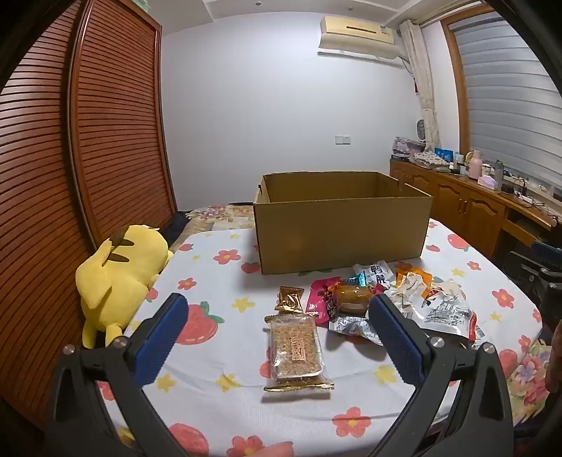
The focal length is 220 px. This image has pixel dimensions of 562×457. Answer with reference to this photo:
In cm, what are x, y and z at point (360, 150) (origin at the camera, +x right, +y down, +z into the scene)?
(87.7, -89.0, 208.2)

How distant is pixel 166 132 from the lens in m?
1.849

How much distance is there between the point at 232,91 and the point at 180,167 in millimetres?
942

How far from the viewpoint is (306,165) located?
2.133 meters

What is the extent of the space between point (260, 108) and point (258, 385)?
2.160 meters

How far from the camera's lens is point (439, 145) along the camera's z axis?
160.9cm

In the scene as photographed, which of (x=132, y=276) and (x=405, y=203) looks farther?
(x=132, y=276)

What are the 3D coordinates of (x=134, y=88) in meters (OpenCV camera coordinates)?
(-0.706, -0.706, 0.689)

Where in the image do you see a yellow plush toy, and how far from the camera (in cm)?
[119, 278], 48.9 cm

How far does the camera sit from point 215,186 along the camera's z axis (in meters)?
2.155

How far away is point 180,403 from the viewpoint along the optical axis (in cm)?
14.8

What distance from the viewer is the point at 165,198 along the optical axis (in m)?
1.124

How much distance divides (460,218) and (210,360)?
1.741 m

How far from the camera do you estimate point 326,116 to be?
191.1 centimetres

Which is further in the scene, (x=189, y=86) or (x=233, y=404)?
(x=189, y=86)

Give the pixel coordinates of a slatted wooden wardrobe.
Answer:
(105, 123)

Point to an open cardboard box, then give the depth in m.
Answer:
[342,225], 0.313 m

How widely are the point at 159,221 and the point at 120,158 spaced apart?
44.0 cm

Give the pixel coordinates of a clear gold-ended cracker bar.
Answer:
(297, 346)

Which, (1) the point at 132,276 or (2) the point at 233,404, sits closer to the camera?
(2) the point at 233,404

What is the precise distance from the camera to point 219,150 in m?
1.997
